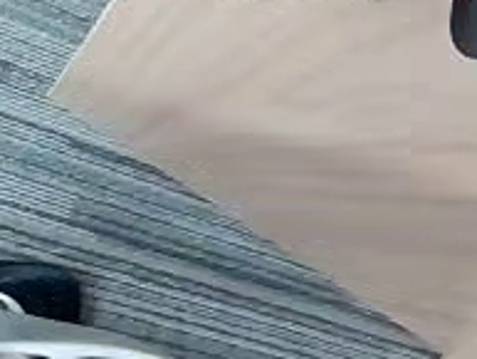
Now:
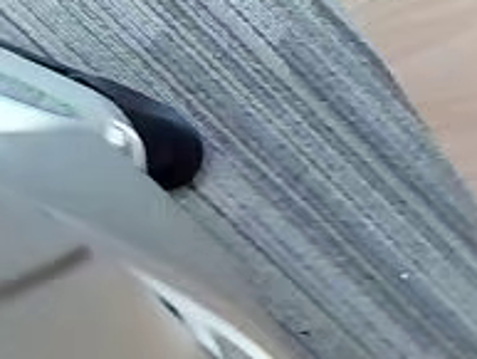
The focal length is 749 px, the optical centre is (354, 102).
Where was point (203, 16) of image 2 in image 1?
out of view
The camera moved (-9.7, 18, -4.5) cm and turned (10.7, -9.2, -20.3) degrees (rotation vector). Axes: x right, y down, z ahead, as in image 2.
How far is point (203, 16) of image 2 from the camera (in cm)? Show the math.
Match in image 1: out of view, so can't triangulate
Depth by eye ≈ 61.7 cm
